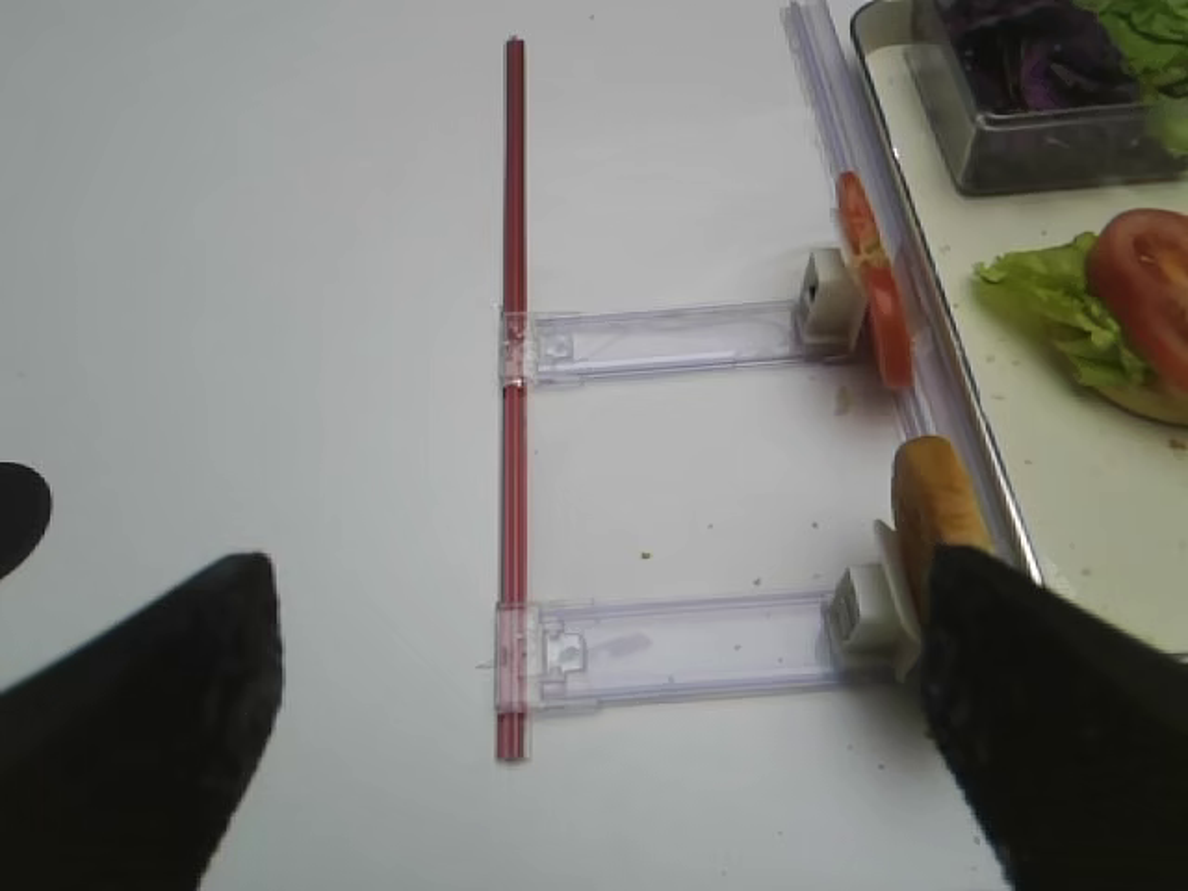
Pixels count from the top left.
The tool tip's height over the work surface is 21.1 centimeters.
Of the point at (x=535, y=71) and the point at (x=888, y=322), the point at (x=888, y=322) is higher.
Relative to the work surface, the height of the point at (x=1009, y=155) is 2.4 centimeters.
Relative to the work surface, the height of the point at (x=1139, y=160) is 1.5 centimeters.
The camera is 32.8 centimeters above the work surface.
